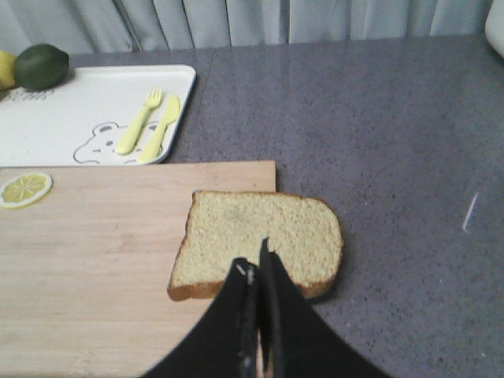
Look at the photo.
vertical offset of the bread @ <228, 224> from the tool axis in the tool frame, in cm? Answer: down 9.2
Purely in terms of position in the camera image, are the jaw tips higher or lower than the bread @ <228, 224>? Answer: lower
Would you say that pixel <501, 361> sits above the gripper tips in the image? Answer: no
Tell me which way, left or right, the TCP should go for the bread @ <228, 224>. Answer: left
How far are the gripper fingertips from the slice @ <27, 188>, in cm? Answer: 40.5
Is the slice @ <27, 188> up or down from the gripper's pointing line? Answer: down
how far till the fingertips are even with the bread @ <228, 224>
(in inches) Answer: 8.6
